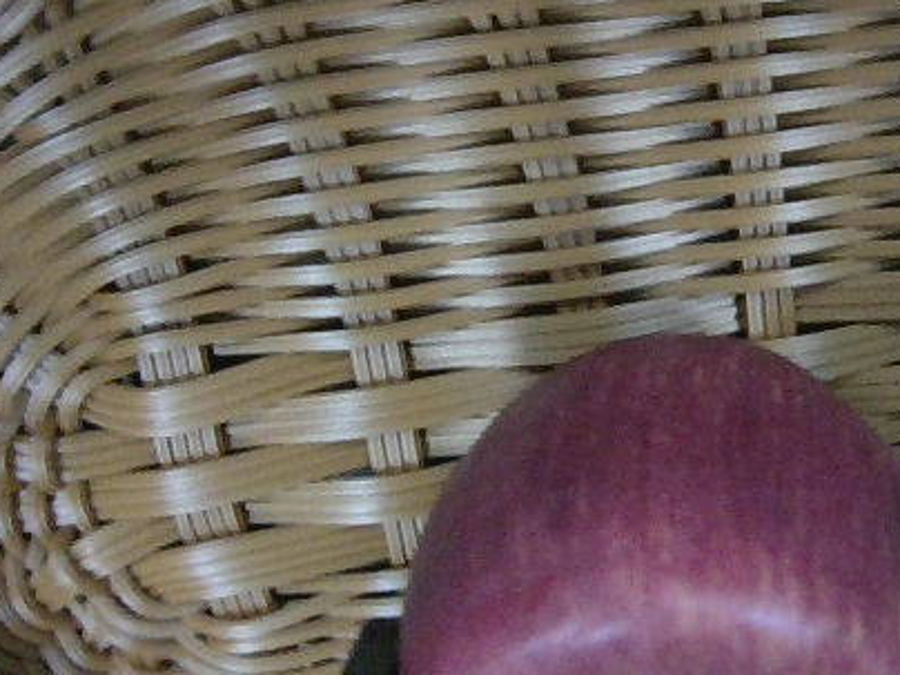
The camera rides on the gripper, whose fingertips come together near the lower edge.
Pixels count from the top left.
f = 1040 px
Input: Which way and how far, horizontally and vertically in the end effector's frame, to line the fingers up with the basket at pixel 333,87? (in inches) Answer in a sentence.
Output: The in-plane displacement from the gripper axis to the basket at pixel 333,87 amounts to 2.0 inches left and 3.4 inches up.
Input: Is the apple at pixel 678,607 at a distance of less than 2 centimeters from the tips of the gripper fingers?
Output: no
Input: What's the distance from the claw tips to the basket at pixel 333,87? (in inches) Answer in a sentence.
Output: The gap between the jaw tips and the basket at pixel 333,87 is about 4.0 inches.
